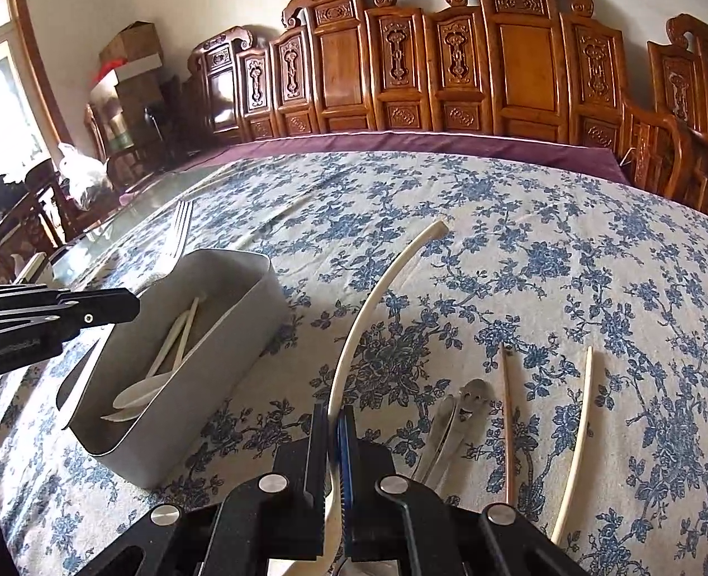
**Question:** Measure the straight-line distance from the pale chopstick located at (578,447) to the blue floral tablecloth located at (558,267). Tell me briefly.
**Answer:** Looks like 18.8 centimeters.

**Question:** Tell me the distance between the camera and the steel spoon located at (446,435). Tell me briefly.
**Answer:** Close to 19.0 centimeters.

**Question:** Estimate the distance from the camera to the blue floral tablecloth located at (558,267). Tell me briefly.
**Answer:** 29.4 centimeters, roughly.

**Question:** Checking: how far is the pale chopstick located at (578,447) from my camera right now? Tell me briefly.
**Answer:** I'd say 16.0 centimeters.

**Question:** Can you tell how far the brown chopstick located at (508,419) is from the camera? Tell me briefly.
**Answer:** 18.6 centimeters or so.

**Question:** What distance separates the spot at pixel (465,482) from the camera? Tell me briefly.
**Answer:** Somewhere near 16.4 centimeters.

